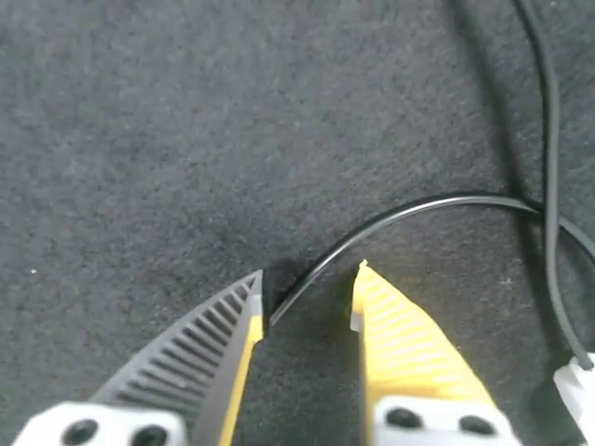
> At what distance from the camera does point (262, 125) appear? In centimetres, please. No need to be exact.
approx. 13 cm
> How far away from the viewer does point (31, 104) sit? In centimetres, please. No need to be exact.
approx. 12 cm
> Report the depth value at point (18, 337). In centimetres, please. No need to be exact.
approx. 15 cm
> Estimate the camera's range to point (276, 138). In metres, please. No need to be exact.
approx. 0.13 m
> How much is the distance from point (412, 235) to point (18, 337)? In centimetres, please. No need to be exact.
approx. 14 cm
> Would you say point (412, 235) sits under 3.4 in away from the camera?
no
